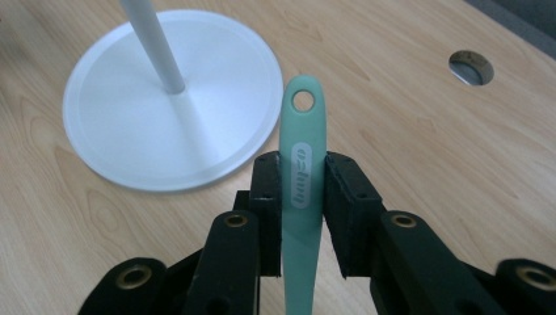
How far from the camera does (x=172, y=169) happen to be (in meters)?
0.242

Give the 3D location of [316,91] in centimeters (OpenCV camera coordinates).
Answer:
(1.3, -2.2, 9.4)

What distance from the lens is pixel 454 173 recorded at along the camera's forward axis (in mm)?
262

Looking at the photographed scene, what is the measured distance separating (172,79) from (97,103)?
0.252 feet

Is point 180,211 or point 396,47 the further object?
point 396,47

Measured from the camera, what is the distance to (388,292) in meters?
0.068

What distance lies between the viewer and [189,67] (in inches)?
11.13

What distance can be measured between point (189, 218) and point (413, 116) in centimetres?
23.4

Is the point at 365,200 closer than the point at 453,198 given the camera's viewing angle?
Yes

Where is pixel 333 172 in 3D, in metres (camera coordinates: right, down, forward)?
(0.018, 0.005, 0.091)

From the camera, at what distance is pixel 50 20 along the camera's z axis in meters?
0.315

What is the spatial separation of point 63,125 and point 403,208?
319 mm

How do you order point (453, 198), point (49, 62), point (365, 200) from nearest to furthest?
point (365, 200) → point (453, 198) → point (49, 62)

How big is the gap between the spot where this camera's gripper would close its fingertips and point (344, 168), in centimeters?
2.5

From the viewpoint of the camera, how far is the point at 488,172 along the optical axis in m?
0.264

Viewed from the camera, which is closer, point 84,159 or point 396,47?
point 84,159

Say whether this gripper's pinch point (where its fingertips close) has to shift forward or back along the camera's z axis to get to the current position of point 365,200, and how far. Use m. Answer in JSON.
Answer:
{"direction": "back", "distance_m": 0.039}

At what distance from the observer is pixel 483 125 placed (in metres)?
0.284

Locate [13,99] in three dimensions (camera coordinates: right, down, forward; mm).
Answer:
(-255, -56, 274)

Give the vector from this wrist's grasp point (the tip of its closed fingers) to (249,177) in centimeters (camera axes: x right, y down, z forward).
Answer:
(-3.3, 1.2, 14.1)

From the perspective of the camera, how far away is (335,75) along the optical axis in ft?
0.989

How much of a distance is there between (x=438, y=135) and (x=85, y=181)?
32.8cm

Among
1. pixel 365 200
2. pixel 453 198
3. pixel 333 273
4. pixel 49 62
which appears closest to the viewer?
pixel 365 200

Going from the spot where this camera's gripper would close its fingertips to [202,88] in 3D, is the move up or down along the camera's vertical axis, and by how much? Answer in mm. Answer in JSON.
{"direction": "up", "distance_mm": 73}

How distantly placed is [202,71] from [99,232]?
0.170 m

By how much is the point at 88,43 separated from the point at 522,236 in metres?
0.458

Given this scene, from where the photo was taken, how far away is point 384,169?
0.261 meters
